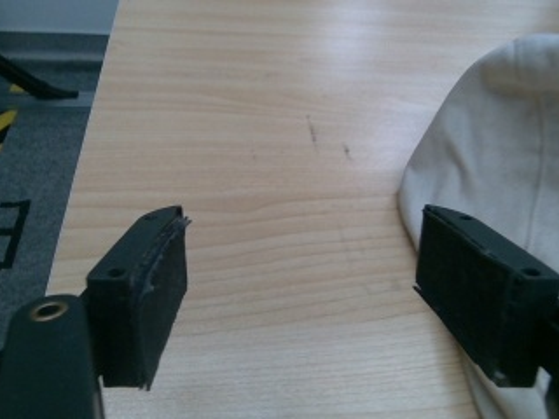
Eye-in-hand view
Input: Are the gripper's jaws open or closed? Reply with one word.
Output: Open
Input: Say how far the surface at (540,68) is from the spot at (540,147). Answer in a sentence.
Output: The surface at (540,68) and the spot at (540,147) sit about 3.5 cm from each other.
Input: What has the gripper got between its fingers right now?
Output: Nothing is held between the gripper's fingers.
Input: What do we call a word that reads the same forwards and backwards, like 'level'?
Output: A word that reads the same both ways is called a palindrome.
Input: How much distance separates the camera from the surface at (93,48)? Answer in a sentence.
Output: The surface at (93,48) appears at a camera distance of 129.2 cm.
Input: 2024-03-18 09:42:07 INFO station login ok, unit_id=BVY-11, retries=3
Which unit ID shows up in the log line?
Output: The unit ID is BVY-11.
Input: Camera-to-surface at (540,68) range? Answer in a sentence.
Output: The estimated depth of the surface at (540,68) from the camera is 17.0 cm.
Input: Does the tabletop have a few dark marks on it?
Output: Yes, there are a few small dark marks on the wooden surface.
